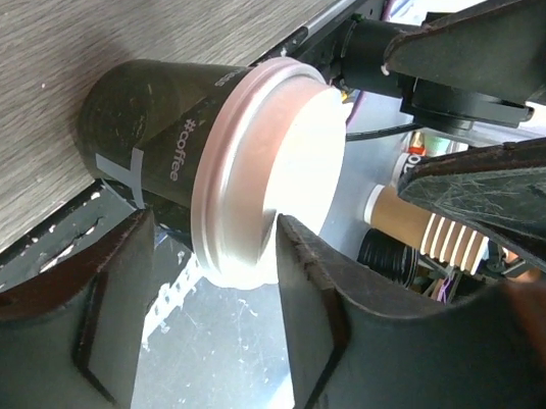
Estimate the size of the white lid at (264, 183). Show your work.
Real size: about 8.0 cm
Endpoints: (230, 285), (304, 65)
Size in pixels = sqrt((304 - 230)^2 + (285 - 65)^2) = 232 px
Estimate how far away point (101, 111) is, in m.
0.191
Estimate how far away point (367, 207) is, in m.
0.658
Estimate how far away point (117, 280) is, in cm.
9.8
